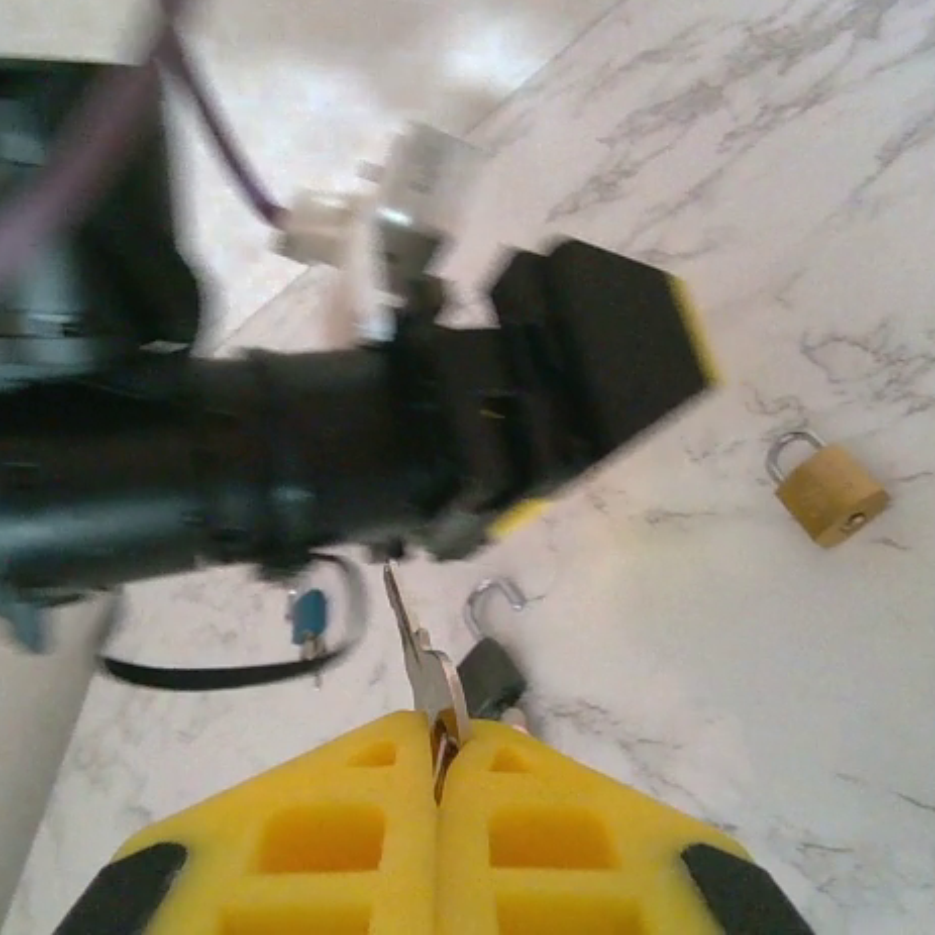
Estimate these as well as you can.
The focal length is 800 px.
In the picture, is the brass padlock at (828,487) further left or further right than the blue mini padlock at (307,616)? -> Right.
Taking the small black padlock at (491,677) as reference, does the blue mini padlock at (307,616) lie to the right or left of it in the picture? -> Left.
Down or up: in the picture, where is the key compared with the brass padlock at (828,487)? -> Down.
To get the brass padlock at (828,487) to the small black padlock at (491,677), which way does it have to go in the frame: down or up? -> Down.
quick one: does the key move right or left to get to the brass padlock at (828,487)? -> Right.
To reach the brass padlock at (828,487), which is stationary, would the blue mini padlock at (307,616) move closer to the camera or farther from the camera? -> Closer.
